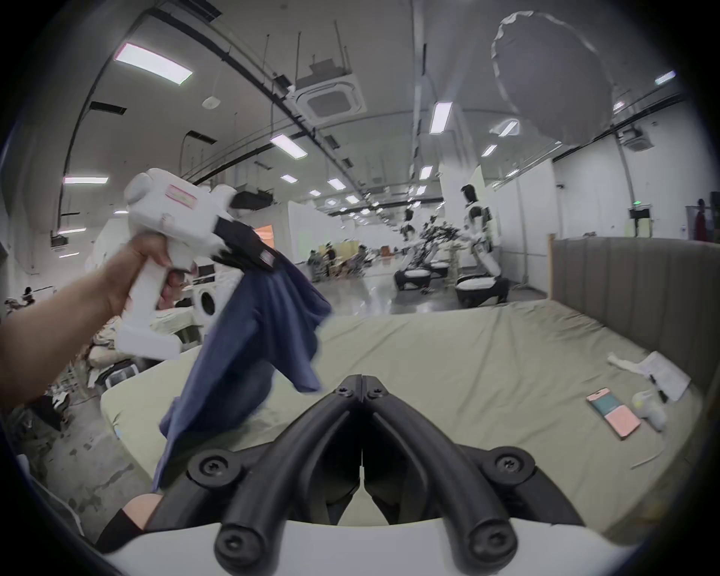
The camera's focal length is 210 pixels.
Query: Tell me the distance from the camera to the surface at (513, 133). No need to be exact. Tell me briefly.
Result: Roughly 5.1 meters.
Query: Camera-to-surface at (217, 276) range? No need to be exact. Tell me briefly.
Result: Roughly 2.4 meters from the viewpoint.
Query: Which object has the greater depth, the surface at (229, 221) or the surface at (229, 434)? Tell me briefly.
Result: I'd go with the surface at (229, 434).
Query: What is the distance between the camera and the surface at (509, 191)? No need to be exact. Tell me briefly.
Result: It's roughly 2.9 meters from the lens.
Query: Check which of the surface at (366, 230) and the surface at (359, 345) is farther from the camera. Tell me briefly.
Result: My answer is the surface at (366, 230).
Query: Estimate how far the surface at (366, 230) lies from the surface at (217, 276) in the physical scene. No need to be exact. Tell me briefly.
Result: I'd say 6.6 meters.
